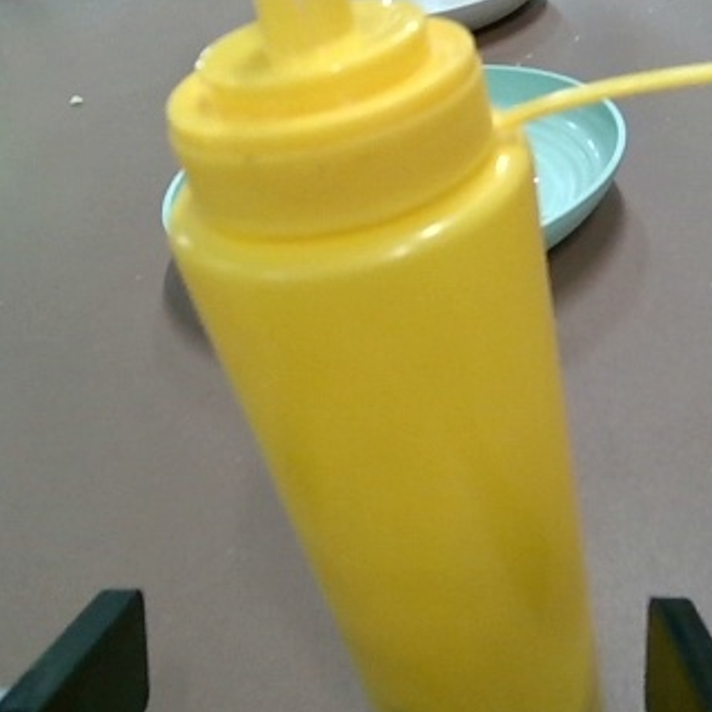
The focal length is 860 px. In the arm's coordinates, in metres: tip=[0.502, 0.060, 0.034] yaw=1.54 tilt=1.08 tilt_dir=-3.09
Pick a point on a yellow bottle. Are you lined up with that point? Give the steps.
Yellow bottle: pixel (401, 432)
Going straight down, the gripper lands at: (404, 615)
Offset right in the image ~ 0.014 m
Offset up in the image ~ -0.021 m, after correcting for the viewing angle (in raw pixels, the point is above the landing spot)
Image right, in the arm's axes = (cos(yaw), sin(yaw)) = (cos(1.54), sin(1.54)) = (0.031, 1.000)
Image up, in the arm's axes = (-sin(yaw), cos(yaw)) = (-1.000, 0.031)
Move = offset right * image right + offset up * image up = 0.014 * (0.031, 1.000) + (-0.021) * (-1.000, 0.031) = (0.021, 0.013) m
New position = tip + move = (0.502, 0.060) + (0.021, 0.013) = (0.523, 0.073) m
Distance to move = sqrt(0.021**2 + 0.013**2) = 0.025 m
Lined up (within 0.02 m)? 0.025 >= 0.02, so no
